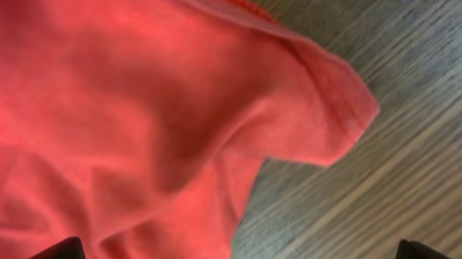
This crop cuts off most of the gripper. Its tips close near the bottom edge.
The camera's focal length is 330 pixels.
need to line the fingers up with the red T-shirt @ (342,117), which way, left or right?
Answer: Right.
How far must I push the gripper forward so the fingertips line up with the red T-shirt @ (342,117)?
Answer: 0.055 m.
